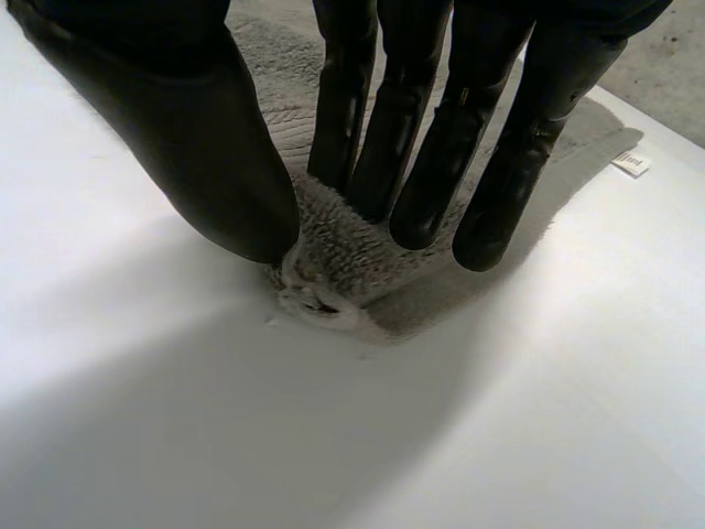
[request] Give an estimate of the distance between the spot at <682, 171> and the spot at <639, 122>. Answer in cm.
[reply] 13.9
[request] Depth to the spot at <672, 96>, please. Answer in cm.
[reply] 51.9
[request] Determine whether the spot at <682, 171> is located at a distance greater than 70 cm from the camera.
[reply] No
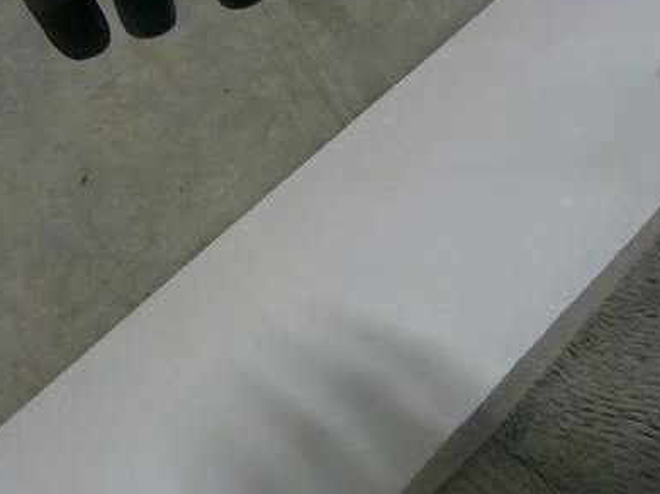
[request] Give an estimate of the distance between the spot at <409, 379> and the spot at <27, 303>. Answer in cm.
[reply] 32.7
[request] Depth to the spot at <2, 409>, please. Answer in cm.
[reply] 48.7
[request] Determine whether the spot at <409, 379> is located at a distance greater than 50 cm from the camera.
[reply] No
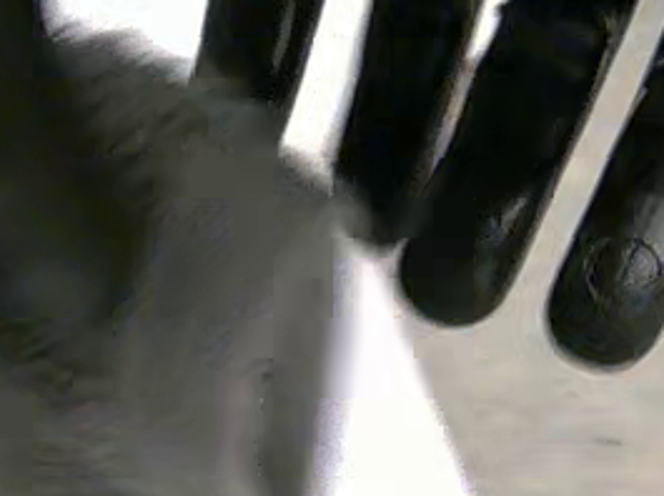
[request] Give an estimate of the distance between the spot at <560, 454> and the spot at <509, 487>. Answer in cm.
[reply] 4.1
[request] Depth to the spot at <379, 467>, please. Answer in cm.
[reply] 55.9
[request] Determine whether the spot at <509, 487> is located at a distance greater than 100 cm from the camera.
[reply] No
